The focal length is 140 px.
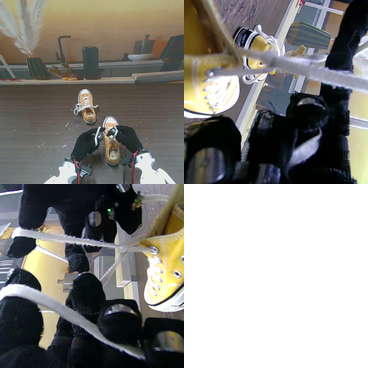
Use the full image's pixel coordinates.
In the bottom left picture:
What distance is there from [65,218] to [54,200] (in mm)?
24

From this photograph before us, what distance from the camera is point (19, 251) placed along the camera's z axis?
0.140 metres

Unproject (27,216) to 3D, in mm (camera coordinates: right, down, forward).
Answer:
(-58, -54, 129)

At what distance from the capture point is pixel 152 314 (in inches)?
12.71

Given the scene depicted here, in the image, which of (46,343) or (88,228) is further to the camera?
(46,343)

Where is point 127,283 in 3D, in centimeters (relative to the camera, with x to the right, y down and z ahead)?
(14.0, 3.0, 54.5)

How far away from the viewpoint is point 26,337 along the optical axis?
60 millimetres

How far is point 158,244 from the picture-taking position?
0.404ft

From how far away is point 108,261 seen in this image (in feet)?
2.160

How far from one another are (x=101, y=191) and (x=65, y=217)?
0.149 ft

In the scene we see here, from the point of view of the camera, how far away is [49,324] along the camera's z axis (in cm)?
53.9

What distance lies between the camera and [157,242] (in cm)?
12.3

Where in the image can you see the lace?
[67,311]

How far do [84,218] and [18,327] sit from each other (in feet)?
0.425

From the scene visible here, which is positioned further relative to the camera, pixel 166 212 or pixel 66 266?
pixel 66 266

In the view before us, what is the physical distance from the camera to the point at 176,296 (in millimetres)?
158

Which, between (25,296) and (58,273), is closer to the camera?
(25,296)

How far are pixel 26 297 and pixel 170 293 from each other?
5.98 inches
